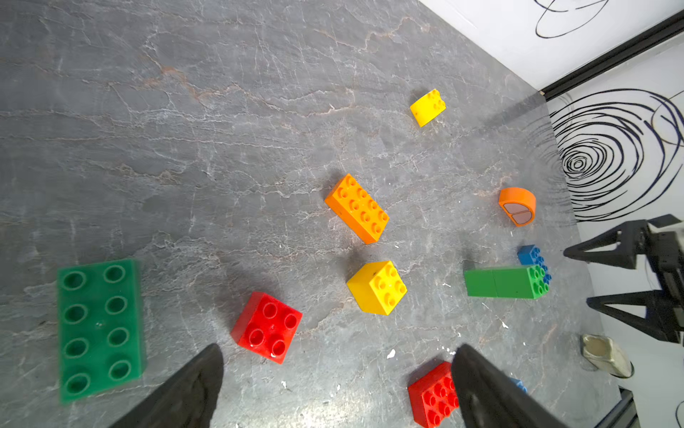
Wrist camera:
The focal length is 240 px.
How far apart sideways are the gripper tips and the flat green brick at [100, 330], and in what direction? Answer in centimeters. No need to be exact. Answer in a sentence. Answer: I need to move sideways to line up with the flat green brick at [100, 330], and the move is 13 centimeters to the left.
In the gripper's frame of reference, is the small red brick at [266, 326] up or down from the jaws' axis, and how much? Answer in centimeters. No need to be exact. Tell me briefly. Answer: Shift 4 centimeters down.
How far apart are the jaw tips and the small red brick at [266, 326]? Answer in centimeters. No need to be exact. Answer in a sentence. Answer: The gap between the jaw tips and the small red brick at [266, 326] is about 7 centimeters.
